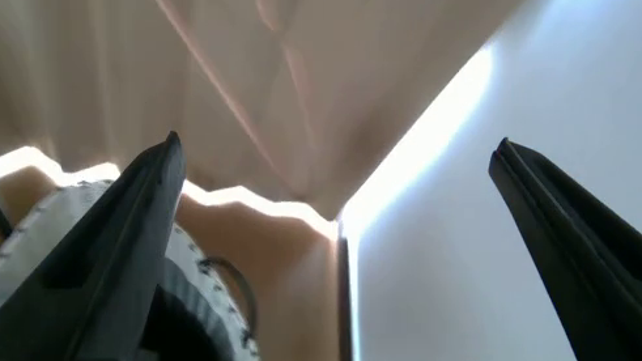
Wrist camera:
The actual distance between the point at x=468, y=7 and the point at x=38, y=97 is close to 855 mm.
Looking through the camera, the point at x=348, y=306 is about 1074 mm away.
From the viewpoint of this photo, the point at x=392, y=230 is 919 mm away.
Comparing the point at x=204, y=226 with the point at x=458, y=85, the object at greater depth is the point at x=204, y=226.
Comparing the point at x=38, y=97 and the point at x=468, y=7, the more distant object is the point at x=38, y=97.
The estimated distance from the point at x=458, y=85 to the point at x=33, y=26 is 754 mm.
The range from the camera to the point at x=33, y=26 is 706 mm.
